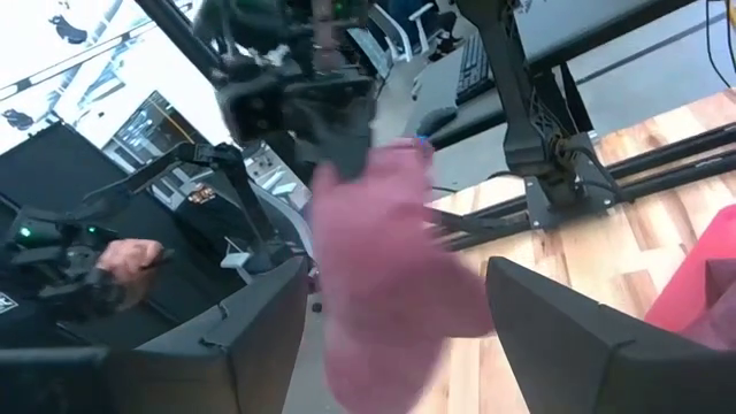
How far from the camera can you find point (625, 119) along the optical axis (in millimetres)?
1954

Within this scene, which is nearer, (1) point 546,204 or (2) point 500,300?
(2) point 500,300

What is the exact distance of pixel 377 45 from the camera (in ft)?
16.10

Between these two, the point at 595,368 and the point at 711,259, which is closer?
the point at 595,368

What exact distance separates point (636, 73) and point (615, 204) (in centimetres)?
215.7

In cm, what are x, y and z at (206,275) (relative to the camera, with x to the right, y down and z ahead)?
(-101.8, 42.3, 240.4)

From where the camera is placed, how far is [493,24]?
1.560ft

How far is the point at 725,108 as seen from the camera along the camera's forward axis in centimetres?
57.4

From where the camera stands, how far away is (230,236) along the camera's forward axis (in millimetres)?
2398

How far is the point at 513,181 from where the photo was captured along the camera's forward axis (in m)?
0.77

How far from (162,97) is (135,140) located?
614 mm

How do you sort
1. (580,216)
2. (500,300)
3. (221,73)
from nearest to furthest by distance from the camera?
(500,300) < (221,73) < (580,216)

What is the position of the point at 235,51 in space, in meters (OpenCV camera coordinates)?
(-0.096, -0.119, 0.276)

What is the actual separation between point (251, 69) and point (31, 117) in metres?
4.28

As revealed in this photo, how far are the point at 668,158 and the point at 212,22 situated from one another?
64.8cm

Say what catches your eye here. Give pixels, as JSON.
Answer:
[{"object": "hat", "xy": [385, 253]}]

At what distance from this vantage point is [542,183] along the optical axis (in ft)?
1.97

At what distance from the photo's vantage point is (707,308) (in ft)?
1.27
